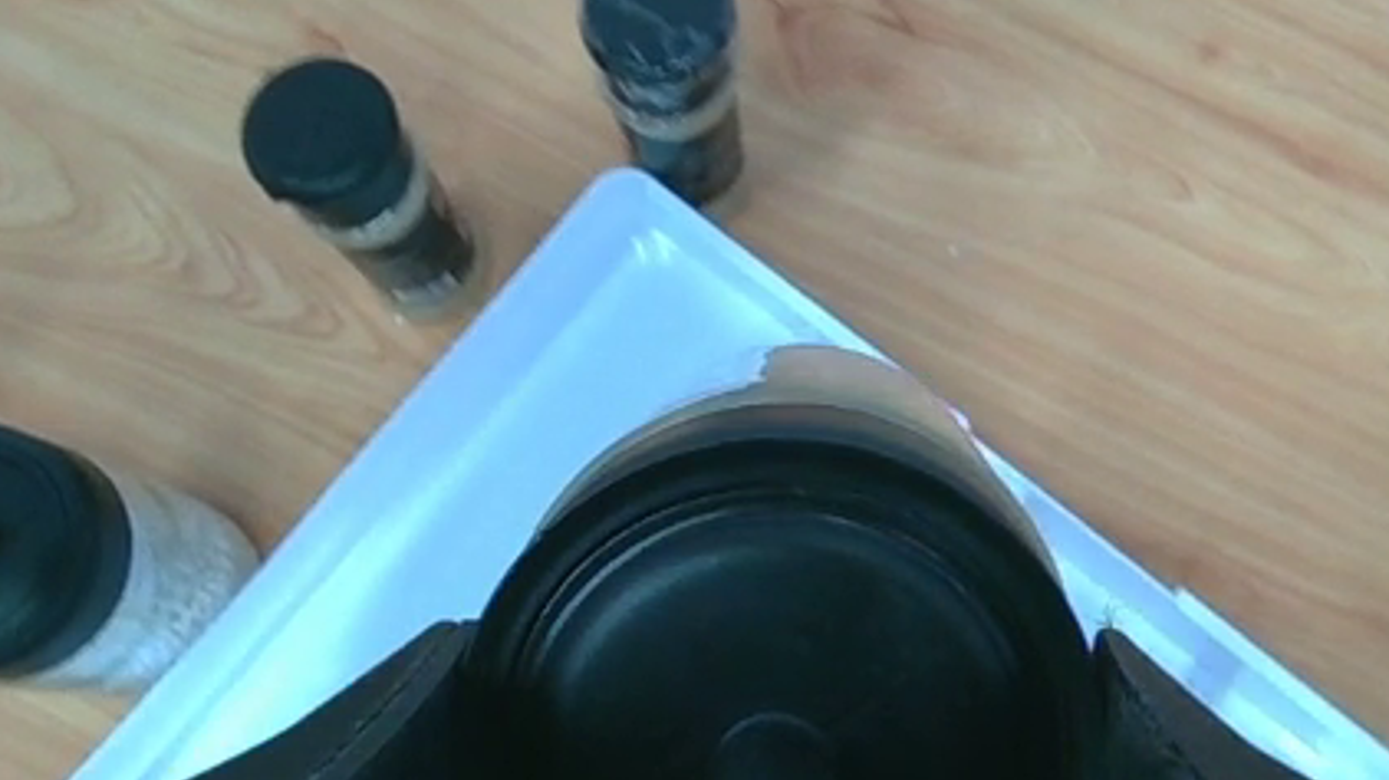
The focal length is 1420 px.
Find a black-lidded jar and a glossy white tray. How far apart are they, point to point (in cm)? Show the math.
Black-lidded jar: at (334, 162), depth ≈ 36.2 cm
Glossy white tray: at (643, 311), depth ≈ 46.2 cm
Offset in the image plane ≈ 7.1 cm
Depth offset = 46.2 - 36.2 = 10.0 cm
Straight-line distance = √(offset in the image plane² + depth offset²) = √(7.1² + 10.0²) = 12.3 cm
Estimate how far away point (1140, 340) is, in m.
0.460
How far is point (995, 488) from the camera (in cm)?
14.2
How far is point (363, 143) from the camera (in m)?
0.364
